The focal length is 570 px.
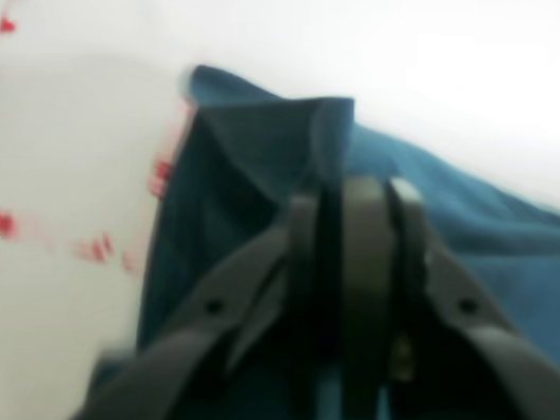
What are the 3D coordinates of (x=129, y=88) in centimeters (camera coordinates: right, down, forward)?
(-5.9, -4.8, 24.2)

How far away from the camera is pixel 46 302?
0.219m

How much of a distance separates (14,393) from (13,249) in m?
0.052

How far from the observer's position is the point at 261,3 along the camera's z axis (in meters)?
0.251

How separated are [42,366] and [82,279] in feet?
0.110

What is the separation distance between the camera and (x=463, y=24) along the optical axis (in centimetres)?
24.2

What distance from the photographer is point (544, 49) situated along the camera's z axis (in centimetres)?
23.6

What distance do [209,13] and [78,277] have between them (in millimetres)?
120

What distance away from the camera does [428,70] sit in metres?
0.237

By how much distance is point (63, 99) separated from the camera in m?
0.243

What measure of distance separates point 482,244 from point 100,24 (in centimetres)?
17.8

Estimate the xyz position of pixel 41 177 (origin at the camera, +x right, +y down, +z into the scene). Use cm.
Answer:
(-9.0, -1.2, 23.3)

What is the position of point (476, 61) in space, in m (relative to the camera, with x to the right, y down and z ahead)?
(0.083, -0.062, 0.237)

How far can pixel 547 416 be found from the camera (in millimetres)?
61

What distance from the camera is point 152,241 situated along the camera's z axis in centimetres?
20.7

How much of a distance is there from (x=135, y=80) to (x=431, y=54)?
0.399 feet

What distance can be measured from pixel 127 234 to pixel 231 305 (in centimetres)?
14.6

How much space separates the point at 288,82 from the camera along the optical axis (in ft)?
0.784
